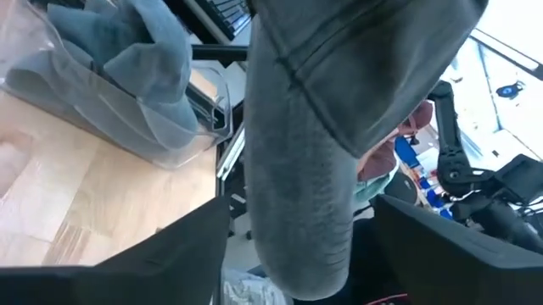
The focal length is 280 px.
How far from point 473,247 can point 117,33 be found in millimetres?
333

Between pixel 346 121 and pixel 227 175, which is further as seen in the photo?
pixel 227 175

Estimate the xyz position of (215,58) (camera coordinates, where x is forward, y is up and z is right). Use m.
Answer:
(0.456, 0.162, -0.096)

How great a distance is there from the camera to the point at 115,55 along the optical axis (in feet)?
0.913

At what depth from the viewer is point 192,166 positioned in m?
0.450

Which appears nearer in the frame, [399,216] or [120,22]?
[399,216]

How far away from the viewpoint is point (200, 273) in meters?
0.078

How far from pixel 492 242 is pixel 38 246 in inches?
12.00

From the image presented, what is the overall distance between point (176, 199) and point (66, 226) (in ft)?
0.464

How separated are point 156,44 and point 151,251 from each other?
0.254 m

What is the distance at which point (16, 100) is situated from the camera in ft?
0.924

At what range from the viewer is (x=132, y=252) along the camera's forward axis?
0.064 meters

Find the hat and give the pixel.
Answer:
(296, 169)

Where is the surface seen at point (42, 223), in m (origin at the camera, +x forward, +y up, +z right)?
(0.241, -0.060, -0.205)

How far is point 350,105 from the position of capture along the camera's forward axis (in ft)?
0.317

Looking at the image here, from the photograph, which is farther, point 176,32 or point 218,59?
point 218,59

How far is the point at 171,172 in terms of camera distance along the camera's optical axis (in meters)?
0.405

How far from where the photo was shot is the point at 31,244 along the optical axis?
227 mm
